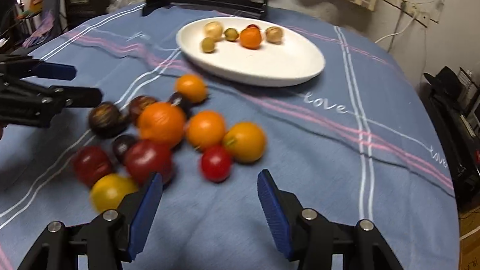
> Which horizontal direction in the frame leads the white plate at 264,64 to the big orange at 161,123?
Left
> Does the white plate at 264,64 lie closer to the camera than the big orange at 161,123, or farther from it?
Farther
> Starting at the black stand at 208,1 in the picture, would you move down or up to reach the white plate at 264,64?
Down
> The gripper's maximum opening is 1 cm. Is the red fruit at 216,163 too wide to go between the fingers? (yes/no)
Yes
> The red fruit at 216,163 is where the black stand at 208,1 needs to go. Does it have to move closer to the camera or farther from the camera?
Closer
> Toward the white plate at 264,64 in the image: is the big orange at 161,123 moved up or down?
Up
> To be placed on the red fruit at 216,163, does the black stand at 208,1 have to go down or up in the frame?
Down
